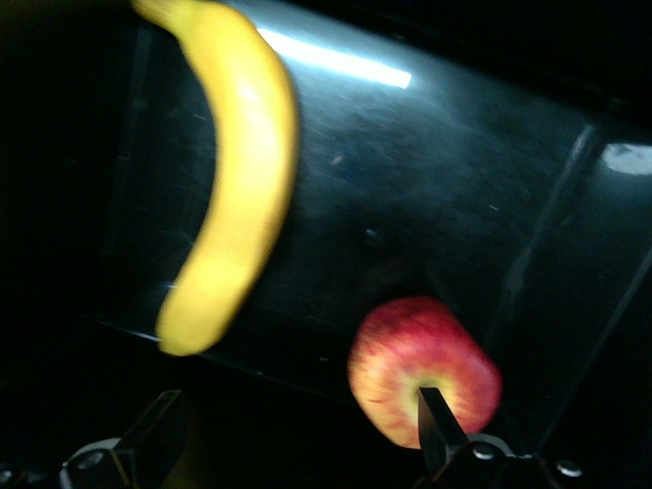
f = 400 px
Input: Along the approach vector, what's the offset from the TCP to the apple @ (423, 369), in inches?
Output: 0.7
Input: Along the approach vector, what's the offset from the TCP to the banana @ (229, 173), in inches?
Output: 1.1
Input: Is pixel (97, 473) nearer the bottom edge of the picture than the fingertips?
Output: yes
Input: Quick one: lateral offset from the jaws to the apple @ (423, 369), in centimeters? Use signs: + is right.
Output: 5.3
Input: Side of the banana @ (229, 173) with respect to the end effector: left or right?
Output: left
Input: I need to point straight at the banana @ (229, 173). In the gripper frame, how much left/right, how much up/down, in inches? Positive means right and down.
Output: [-1.4, -3.8]
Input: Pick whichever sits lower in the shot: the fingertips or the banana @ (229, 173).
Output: the fingertips
